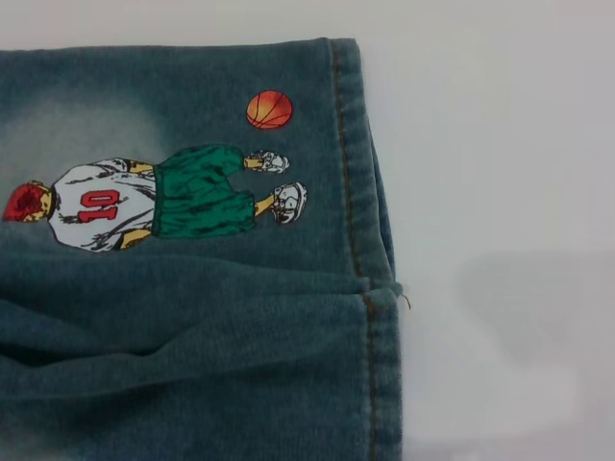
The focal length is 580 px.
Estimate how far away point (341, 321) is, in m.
0.276
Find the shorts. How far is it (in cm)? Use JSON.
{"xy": [242, 343], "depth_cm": 26.8}
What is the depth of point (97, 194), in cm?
32.6
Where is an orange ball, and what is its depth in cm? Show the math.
Location: (270, 108)
Endpoints: (247, 109), (291, 109)
Apparent size = 291 − 247 = 44 px
Actual size ≈ 2.6 cm
Depth = focal length × actual size / apparent size = 580 × 2.6 / 44 = 34.3 cm
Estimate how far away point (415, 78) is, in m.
0.342
